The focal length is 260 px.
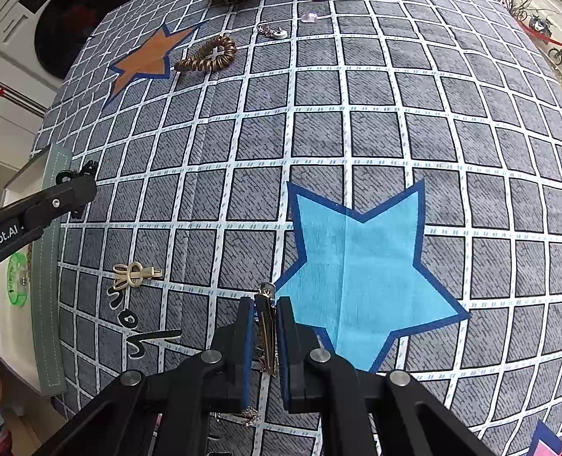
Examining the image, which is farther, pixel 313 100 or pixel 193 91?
pixel 193 91

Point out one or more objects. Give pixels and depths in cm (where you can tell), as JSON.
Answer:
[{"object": "metal hair clip", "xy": [266, 324], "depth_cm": 12.2}, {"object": "tray", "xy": [14, 333]}, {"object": "beige clip", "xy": [136, 275], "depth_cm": 17.6}, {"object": "light blue star", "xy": [359, 265], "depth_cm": 14.5}]

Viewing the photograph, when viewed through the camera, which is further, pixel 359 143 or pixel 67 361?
pixel 67 361

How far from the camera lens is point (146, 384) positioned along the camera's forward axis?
0.057m

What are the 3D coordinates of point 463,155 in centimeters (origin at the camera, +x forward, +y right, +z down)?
(14.2, 12.5, -5.0)

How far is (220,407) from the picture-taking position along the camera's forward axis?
0.189 feet

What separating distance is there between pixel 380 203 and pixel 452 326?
0.088 m

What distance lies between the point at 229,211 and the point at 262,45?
0.164 metres

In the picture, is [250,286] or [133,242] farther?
[133,242]

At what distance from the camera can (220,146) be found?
18.5 centimetres

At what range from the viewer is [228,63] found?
0.661 ft

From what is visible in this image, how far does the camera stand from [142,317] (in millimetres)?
170

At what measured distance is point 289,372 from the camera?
6.6cm

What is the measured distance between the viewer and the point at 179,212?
0.180 metres

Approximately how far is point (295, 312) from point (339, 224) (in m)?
0.057

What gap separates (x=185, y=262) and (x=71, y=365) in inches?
7.62

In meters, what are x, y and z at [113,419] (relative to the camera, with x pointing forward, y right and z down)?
(0.040, -0.039, 0.046)

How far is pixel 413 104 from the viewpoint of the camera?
15.8cm
